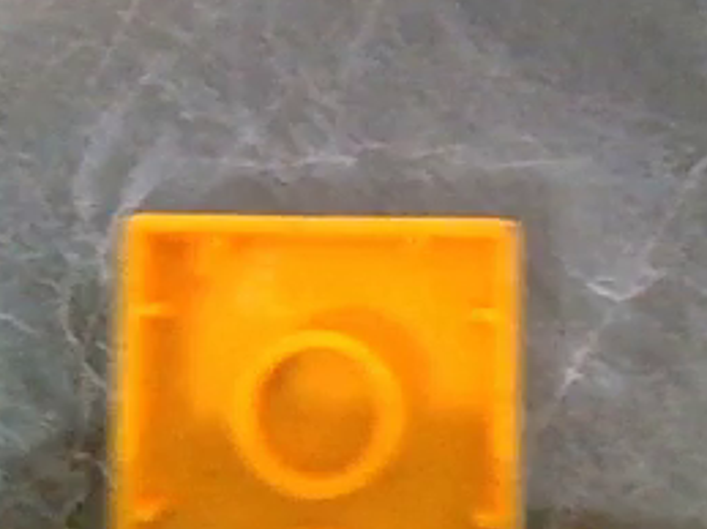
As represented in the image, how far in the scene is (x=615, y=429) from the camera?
0.099m

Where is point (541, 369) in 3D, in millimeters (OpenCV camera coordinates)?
(17, 10, 99)

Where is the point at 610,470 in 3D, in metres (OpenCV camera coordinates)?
(0.023, 0.019, 0.098)

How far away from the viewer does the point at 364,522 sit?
87mm

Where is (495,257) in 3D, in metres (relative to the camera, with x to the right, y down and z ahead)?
(0.012, -0.001, 0.089)

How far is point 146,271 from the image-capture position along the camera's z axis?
0.087 metres

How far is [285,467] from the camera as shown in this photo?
8.5cm

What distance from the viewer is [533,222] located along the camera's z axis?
0.329ft

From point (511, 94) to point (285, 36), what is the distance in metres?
0.022

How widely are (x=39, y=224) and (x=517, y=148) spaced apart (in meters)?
0.046

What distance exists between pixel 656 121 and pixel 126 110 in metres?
0.050

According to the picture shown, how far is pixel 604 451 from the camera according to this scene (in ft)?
0.323

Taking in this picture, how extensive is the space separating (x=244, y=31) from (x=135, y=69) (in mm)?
11

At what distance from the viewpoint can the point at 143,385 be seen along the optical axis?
8.6 cm

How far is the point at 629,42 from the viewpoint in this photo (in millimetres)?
102

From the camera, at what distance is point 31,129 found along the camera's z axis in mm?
100

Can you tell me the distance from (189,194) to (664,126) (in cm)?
4.5
